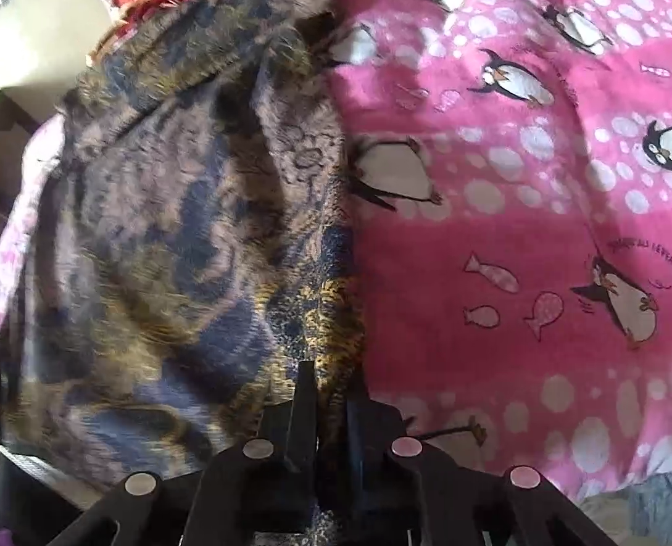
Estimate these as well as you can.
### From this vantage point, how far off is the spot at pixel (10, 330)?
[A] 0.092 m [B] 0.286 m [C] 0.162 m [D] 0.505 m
B

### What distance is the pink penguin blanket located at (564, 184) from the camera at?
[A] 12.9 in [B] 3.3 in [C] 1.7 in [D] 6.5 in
D

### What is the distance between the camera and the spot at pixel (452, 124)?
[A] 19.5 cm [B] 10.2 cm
A

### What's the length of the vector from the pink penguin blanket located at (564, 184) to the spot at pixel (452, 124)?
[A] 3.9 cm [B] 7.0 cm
B

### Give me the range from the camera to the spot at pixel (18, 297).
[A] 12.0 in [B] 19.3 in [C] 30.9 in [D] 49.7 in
A

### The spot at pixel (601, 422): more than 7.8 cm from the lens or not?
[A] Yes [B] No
A

